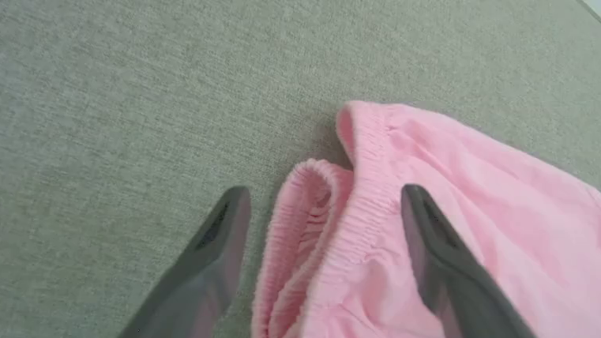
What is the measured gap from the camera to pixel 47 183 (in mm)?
137

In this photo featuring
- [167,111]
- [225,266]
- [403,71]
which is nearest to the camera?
[225,266]

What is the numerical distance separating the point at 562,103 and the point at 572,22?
0.402ft

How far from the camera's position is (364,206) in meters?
0.149

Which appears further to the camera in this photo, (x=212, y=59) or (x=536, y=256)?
(x=536, y=256)

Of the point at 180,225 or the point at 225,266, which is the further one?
the point at 180,225

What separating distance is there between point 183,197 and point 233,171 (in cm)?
2.3

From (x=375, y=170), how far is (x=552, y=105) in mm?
222

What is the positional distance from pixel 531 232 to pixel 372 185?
13.6cm

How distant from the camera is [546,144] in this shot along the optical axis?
0.276 metres

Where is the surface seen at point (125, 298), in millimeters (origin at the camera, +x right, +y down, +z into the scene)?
(-64, 48, 142)

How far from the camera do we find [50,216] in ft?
0.445

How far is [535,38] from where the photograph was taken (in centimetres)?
31.0

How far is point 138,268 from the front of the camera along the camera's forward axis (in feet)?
0.476

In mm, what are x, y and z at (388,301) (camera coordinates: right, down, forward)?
(36, 54, 157)

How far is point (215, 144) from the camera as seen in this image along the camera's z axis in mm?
165

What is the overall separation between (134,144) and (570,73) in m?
0.352

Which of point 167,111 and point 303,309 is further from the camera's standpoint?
point 167,111

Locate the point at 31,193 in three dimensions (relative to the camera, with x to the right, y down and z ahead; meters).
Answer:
(-0.093, 0.008, 0.134)

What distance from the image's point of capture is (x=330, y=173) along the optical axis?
16.0 centimetres

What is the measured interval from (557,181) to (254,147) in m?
0.202

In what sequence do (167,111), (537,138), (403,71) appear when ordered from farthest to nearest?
(537,138), (403,71), (167,111)

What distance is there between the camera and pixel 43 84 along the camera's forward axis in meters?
0.142
